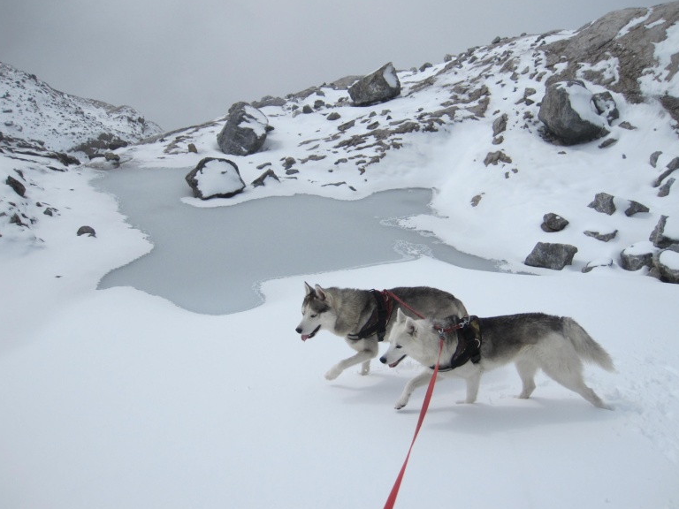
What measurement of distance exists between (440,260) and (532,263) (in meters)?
3.29

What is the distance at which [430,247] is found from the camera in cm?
1480

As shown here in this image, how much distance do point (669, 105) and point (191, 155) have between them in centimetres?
2749

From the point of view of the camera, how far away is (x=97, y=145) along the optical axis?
46.4 meters

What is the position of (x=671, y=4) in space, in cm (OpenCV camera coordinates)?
(1924, -1447, 2227)

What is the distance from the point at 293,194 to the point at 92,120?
158 ft

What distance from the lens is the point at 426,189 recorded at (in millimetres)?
22707

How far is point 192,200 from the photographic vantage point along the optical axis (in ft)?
65.6

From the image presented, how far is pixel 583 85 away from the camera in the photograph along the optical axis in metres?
21.1

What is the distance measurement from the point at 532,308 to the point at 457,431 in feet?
14.3

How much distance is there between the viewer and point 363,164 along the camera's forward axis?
78.9ft

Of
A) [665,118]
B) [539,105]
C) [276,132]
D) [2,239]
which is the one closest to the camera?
[2,239]

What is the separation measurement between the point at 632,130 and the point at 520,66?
12.4 m

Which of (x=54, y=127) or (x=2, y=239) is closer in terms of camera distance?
(x=2, y=239)

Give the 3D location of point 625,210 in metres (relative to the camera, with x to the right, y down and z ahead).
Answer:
(10.95, -1.68, 14.74)

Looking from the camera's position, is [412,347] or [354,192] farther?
[354,192]

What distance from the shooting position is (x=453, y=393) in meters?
4.91

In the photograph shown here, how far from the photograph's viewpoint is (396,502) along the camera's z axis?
9.96ft

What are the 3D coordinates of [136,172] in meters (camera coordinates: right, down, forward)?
(-12.55, -5.06, 24.20)

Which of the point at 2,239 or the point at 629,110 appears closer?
the point at 2,239

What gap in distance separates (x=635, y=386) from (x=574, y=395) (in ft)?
2.18

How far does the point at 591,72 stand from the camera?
23.4 metres

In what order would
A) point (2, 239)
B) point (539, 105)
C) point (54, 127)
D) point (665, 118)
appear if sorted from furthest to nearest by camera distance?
point (54, 127), point (539, 105), point (665, 118), point (2, 239)
